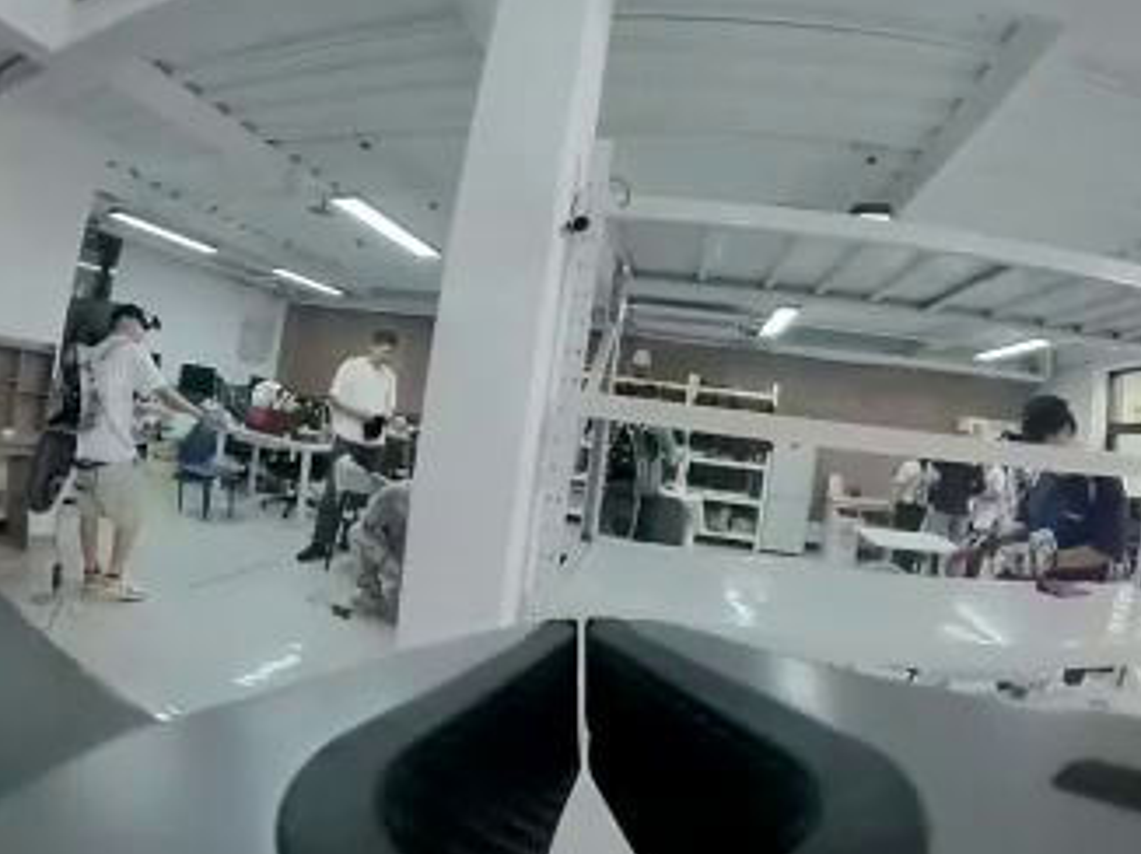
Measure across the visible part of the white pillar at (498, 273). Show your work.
Physical size ≈ 23.3 cm
Opposite edges: (446, 266), (561, 283)
Size in the image = √((561 - 446)² + (283 - 266)²) = 116 px
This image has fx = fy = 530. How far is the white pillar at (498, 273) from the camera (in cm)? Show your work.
Depth = focal length × physical size / size in the image = 530 × 23.3 / 116 = 106.5 cm
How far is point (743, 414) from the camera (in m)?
0.996
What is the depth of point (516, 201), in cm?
102.0
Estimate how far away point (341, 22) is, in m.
1.939
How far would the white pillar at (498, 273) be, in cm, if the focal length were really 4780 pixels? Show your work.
Depth = focal length × physical size / size in the image = 4780 × 23.3 / 116 = 960.1 cm
